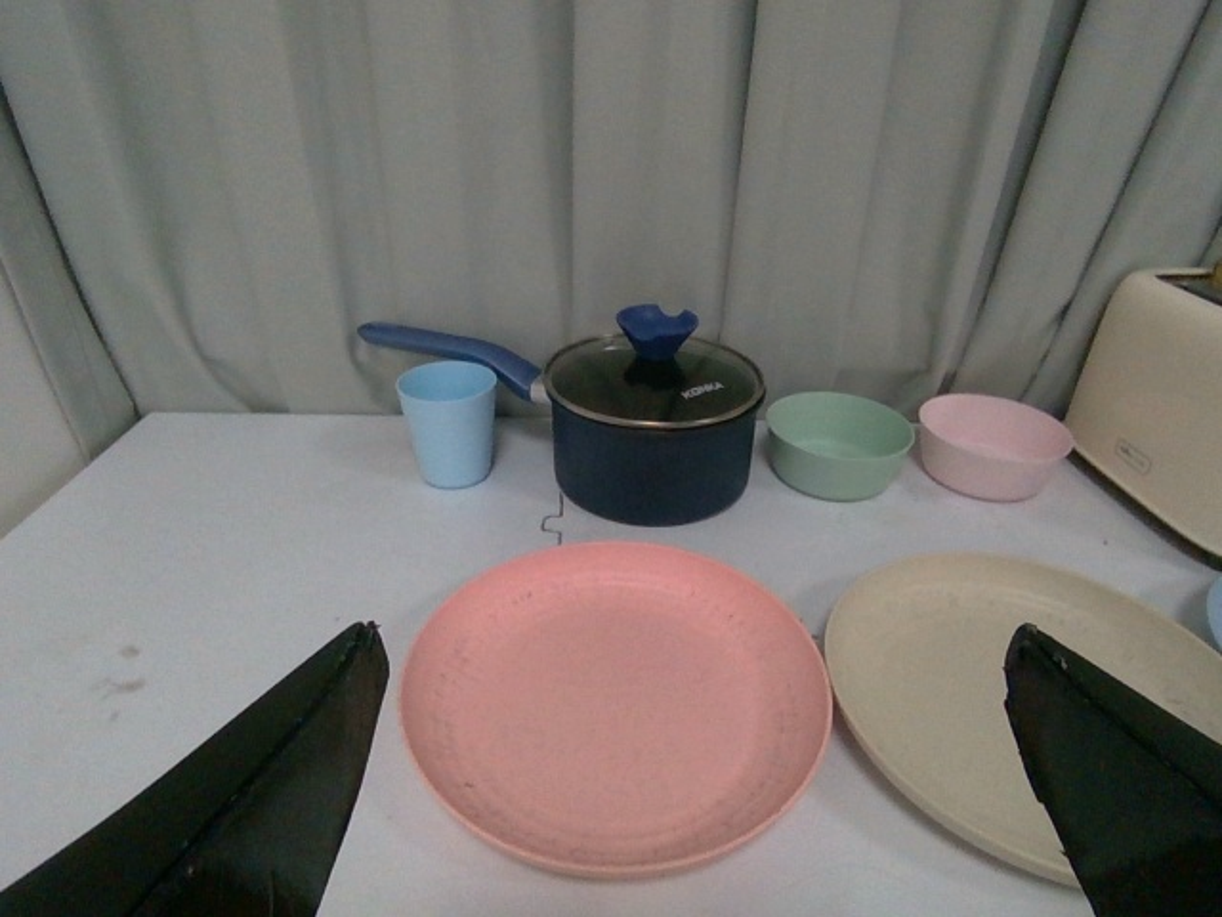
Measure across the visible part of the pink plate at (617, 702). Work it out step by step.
Physical span ~ 21.7 cm
Edges: (401, 709), (831, 709)
Span in the image = 831 - 401 = 430 px
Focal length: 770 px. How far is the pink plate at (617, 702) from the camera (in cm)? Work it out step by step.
Distance from the camera = focal length * physical span / span in the image = 770 * 21.7 / 430 = 38.9 cm
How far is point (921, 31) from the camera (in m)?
0.527
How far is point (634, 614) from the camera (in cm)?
49.2
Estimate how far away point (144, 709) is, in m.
0.418
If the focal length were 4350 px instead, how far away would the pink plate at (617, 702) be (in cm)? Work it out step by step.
Distance from the camera = focal length * physical span / span in the image = 4350 * 21.7 / 430 = 219.5 cm
